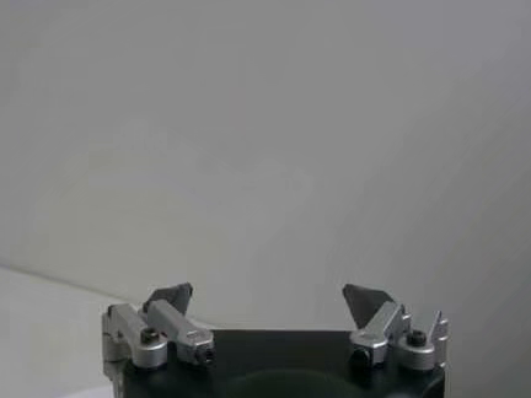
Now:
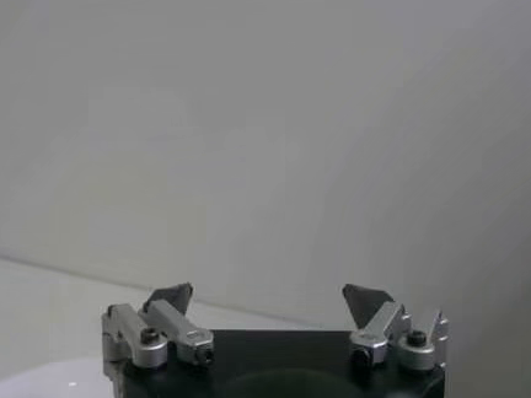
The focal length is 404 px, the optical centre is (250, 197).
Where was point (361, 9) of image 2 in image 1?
[389, 38]
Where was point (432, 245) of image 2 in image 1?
[452, 274]
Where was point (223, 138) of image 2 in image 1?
[246, 161]
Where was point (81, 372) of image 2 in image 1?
out of view
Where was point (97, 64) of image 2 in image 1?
[125, 84]
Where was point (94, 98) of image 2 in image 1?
[120, 118]
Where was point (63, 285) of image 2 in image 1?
[83, 301]
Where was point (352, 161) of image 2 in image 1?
[374, 188]
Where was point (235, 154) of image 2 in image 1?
[258, 177]
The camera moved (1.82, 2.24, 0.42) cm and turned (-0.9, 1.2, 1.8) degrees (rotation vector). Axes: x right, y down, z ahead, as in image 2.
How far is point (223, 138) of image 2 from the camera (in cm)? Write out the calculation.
Same point in image 1: (246, 161)
Lens distortion: small
With the camera's turn undone = (246, 161) rotated by (0.9, -1.2, -1.8) degrees = (236, 155)
Disparity in y = 155 − 138 = 17 px
Pixels from centre = 155 − 197 = -42 px
Depth = (focal length × move down − pixels from centre × move ahead) / disparity = (404 × 2.24 − (-42) × 0.42) / 17 = (904.96 − (-17.64)) / 17 = 922.6 / 17 = 54.3 cm
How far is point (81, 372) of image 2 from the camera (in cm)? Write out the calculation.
Same point in image 1: out of view, so can't triangulate
Depth ≈ 33.9 cm
